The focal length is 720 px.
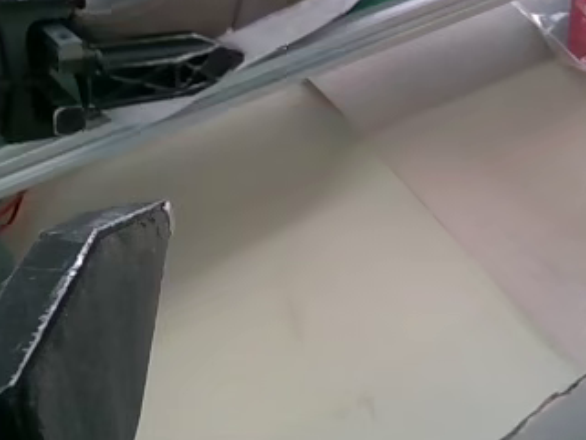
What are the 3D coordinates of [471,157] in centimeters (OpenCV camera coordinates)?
(8.9, -3.1, 35.2)

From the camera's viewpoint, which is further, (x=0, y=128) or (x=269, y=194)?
(x=269, y=194)

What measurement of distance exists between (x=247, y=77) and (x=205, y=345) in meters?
0.119

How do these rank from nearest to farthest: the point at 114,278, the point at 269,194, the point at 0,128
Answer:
the point at 114,278 → the point at 0,128 → the point at 269,194

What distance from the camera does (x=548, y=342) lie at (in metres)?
0.282

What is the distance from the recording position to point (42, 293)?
2.74 inches

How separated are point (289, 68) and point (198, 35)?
0.057 m

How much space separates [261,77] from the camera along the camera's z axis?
32.7 cm

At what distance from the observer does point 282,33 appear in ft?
1.004

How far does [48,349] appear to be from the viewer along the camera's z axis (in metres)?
0.064

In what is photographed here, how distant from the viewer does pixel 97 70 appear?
0.853 ft

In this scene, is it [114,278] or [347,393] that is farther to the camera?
[347,393]

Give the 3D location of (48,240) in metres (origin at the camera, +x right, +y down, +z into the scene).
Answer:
(-0.026, 0.002, 0.079)

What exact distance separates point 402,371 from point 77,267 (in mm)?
229

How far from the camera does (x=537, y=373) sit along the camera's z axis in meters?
0.274

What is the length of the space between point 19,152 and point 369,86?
18.6 centimetres

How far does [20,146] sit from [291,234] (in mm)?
123

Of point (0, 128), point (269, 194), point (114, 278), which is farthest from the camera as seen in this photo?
point (269, 194)

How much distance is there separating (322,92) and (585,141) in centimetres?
14.1

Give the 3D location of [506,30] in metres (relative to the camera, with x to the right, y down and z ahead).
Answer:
(0.124, -0.111, 0.409)

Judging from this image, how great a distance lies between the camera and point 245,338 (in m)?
0.308

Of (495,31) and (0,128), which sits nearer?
(0,128)

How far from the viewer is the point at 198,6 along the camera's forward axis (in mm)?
279
